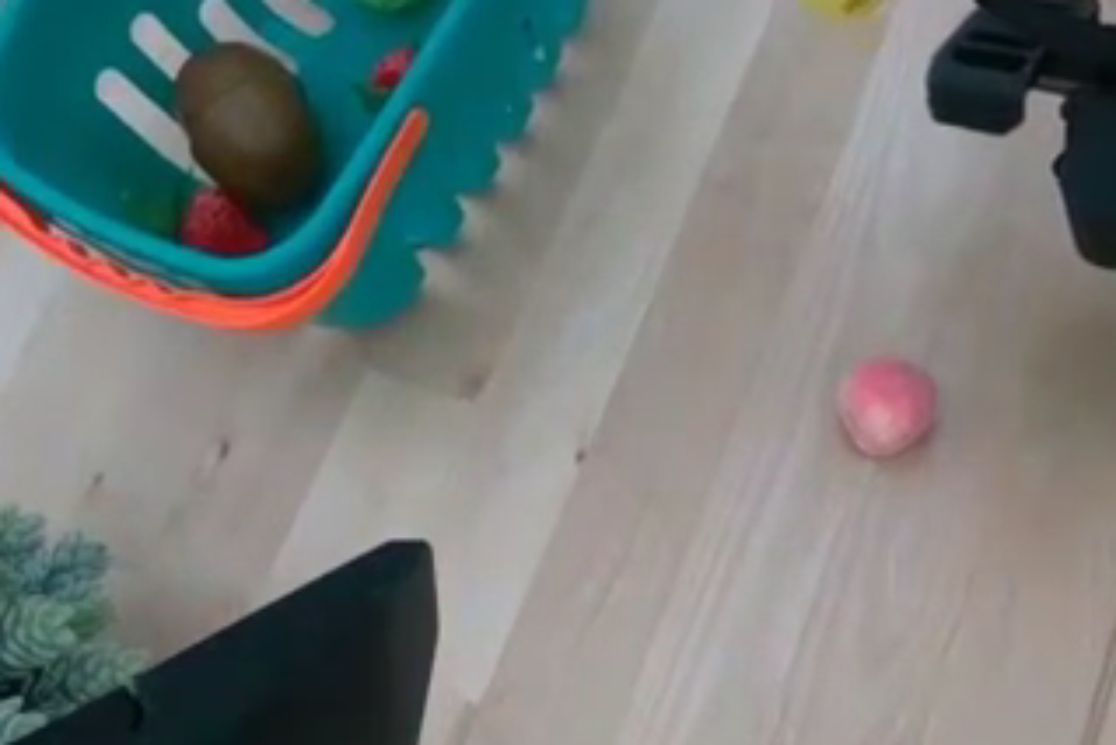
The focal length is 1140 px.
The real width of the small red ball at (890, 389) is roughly 31 millimeters.
